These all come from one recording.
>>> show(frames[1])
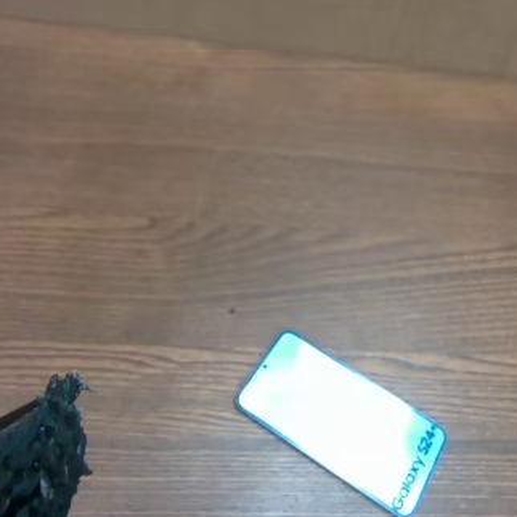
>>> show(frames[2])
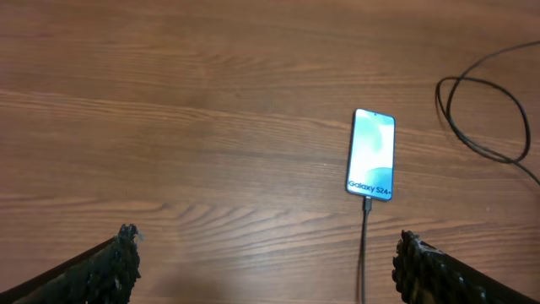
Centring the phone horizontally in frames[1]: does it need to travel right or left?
Left.

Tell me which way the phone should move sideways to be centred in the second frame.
Left.

